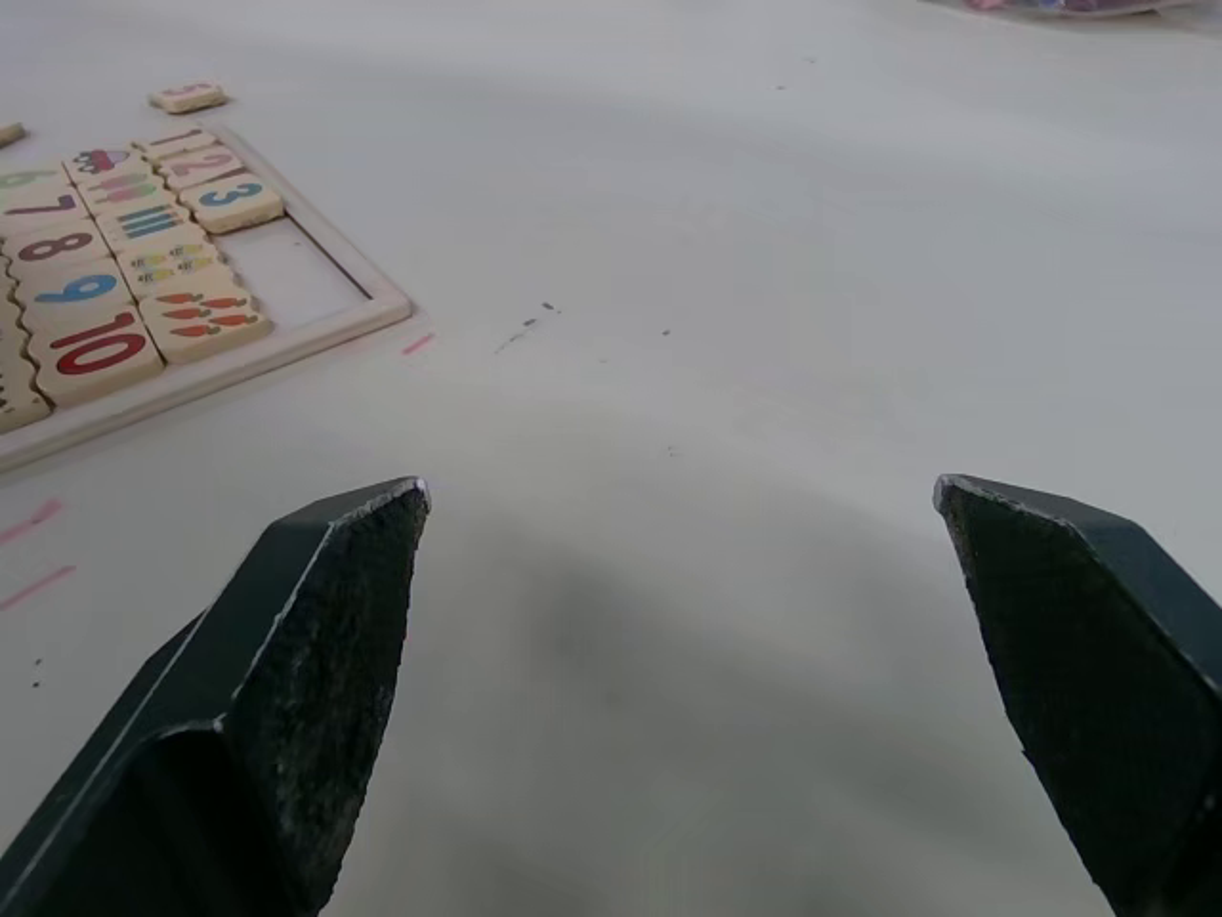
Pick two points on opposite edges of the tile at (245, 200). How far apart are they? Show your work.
Real size ≈ 2.9 cm
Endpoints: (195, 213), (276, 193)
Size in the image = √((276 - 195)² + (213 - 193)²) = 83 px
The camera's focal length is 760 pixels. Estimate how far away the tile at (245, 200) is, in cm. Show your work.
Depth = focal length × real size / size in the image = 760 × 2.9 / 83 = 26.6 cm
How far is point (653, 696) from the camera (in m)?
0.129
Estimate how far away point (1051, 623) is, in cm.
7.8
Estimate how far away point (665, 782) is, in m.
0.118
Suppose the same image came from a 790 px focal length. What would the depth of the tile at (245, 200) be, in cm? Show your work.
Depth = focal length × real size / size in the image = 790 × 2.9 / 83 = 27.6 cm
